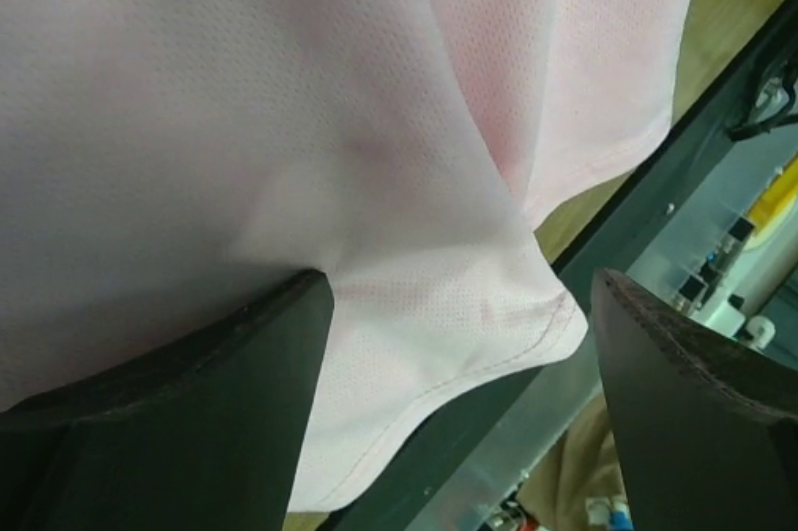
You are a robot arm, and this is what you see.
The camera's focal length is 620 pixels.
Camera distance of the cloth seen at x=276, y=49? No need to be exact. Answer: 10 cm
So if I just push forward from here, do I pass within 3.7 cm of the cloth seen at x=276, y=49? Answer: no
